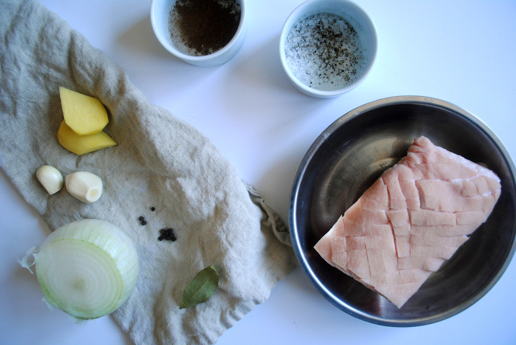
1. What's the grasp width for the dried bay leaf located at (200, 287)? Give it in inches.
0.8 in
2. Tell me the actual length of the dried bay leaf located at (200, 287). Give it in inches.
1.6 in
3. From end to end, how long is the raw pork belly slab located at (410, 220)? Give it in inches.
5.1 in
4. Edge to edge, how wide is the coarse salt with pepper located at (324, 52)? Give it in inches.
2.4 in
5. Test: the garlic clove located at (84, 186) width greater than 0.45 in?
yes
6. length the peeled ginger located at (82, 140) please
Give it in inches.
1.9 in
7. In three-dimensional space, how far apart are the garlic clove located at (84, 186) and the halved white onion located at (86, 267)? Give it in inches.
2.5 in
